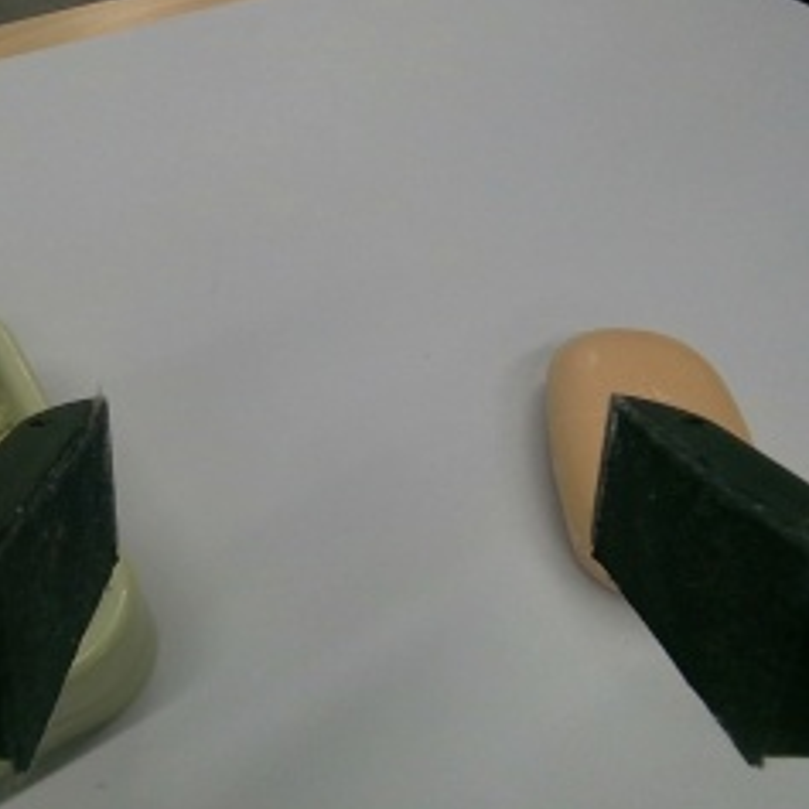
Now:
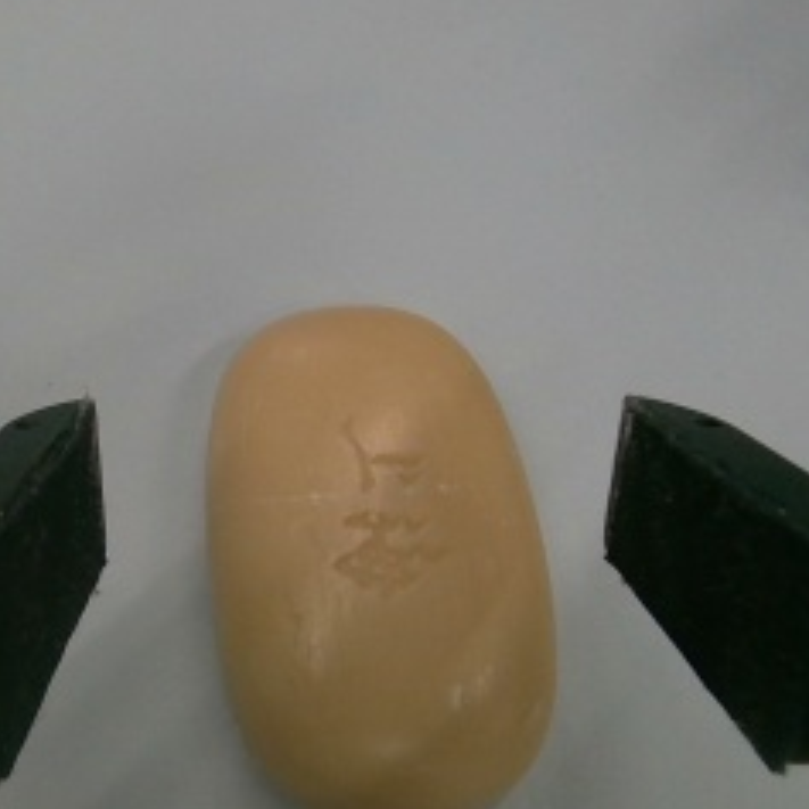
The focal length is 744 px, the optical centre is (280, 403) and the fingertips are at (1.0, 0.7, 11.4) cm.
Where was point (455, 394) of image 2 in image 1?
[698, 378]
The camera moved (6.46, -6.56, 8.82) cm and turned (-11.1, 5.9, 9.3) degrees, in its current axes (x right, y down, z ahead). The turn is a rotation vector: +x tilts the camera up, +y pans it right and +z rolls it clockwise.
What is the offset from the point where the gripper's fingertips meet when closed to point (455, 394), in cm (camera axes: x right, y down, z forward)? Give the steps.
Same point in image 1: (698, 378)
Lens distortion: small
Corrected for the turn = (698, 378) rotated by (11.1, -5.9, -9.3) degrees = (594, 176)
Parallax in y = 176 − 394 = -218 px
Pixels from centre = 176 − 403 = -227 px
Depth = (focal length × move down − pixels from centre × move ahead) ÷ parallax = (744 × (-6.56) − (-227) × 8.82) ÷ (-218) = (-4880.64 − (-2002.14)) ÷ (-218) = -2878.5 ÷ (-218) = 13.2 cm
Right of the camera = (x − centre x) × depth ÷ focal length = (455 − 280) × 13.2 ÷ 744 = 3.1 cm
Down from the camera = (y − centre y) × depth ÷ focal length = (394 − 403) × 13.2 ÷ 744 = -0.2 cm
From the fingertips = (right, down, depth) − fingertips = (3.1, -0.2, 13.2) − (1.0, 0.7, 11.4) = (2.1, -0.9, 1.8) cm
Would closing now pinch that exact spot? no
